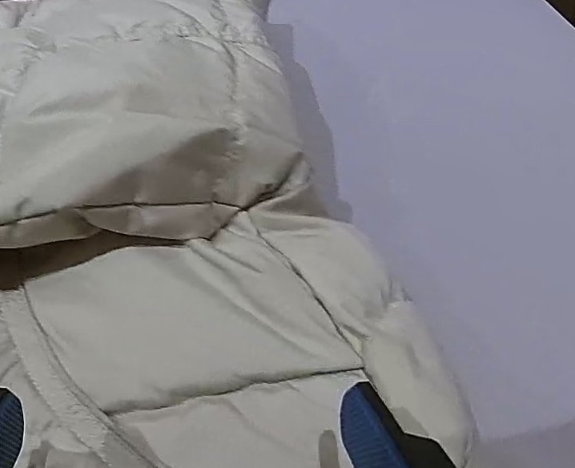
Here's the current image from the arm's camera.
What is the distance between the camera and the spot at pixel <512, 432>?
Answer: Roughly 16.4 cm
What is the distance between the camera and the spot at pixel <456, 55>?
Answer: Roughly 29.1 cm
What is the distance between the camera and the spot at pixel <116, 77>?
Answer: Roughly 16.9 cm
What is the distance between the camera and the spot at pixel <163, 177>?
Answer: Roughly 15.7 cm
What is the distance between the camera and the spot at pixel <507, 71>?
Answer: Roughly 28.7 cm
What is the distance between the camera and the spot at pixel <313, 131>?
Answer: Roughly 24.1 cm
